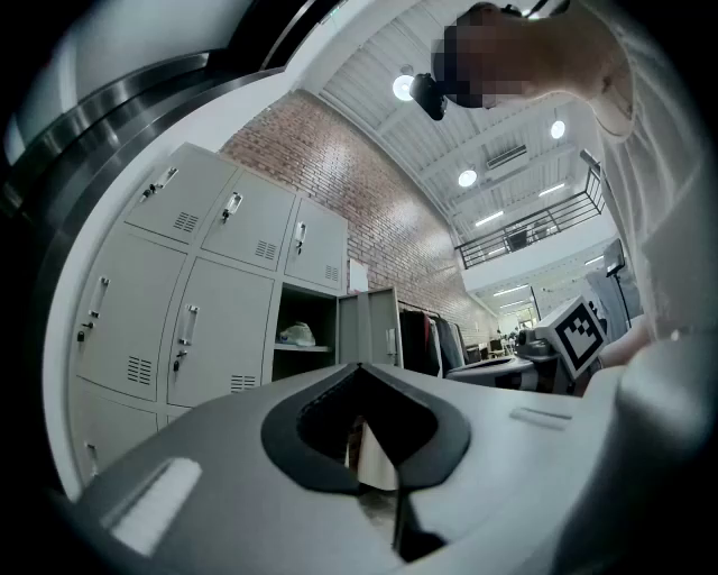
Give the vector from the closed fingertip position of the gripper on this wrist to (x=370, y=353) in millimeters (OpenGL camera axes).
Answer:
(33, -186, -464)

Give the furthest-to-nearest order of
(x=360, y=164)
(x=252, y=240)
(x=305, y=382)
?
(x=360, y=164)
(x=252, y=240)
(x=305, y=382)

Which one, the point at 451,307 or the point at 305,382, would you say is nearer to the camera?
the point at 305,382

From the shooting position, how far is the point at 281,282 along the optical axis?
564 millimetres

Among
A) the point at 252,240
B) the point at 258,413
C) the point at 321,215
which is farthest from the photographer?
the point at 321,215

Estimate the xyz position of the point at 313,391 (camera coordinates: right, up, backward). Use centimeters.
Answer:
(-2.1, -4.8, -6.9)

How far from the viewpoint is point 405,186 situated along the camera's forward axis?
3395mm

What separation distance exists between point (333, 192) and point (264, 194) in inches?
45.07

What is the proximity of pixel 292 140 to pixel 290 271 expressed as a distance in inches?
67.17

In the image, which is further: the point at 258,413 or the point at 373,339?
the point at 373,339

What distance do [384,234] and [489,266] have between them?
3.690 meters

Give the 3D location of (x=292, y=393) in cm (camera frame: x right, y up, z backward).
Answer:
(-3.0, -4.8, -6.6)

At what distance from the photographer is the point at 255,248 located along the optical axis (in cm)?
52.9

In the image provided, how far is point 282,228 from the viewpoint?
0.627m

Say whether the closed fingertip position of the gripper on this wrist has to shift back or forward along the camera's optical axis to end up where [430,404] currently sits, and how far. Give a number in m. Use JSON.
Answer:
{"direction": "back", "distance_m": 0.055}

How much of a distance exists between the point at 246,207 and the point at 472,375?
2.557 feet

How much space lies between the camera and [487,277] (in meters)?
3.861

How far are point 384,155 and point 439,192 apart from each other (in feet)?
7.510

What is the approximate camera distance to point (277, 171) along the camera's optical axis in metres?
1.164

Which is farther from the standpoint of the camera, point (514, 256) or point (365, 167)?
point (514, 256)

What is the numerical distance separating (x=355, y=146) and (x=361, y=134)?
0.968 metres

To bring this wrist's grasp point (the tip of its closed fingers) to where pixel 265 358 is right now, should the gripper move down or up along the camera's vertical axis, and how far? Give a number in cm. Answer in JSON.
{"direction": "down", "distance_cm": 16.8}

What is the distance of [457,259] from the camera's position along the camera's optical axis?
15.631ft

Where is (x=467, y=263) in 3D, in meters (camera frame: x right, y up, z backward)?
(3.218, 0.667, -4.525)

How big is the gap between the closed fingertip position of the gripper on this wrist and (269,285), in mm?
525

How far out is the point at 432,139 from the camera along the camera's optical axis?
326.9 cm

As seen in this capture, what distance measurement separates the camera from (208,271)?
40.2cm
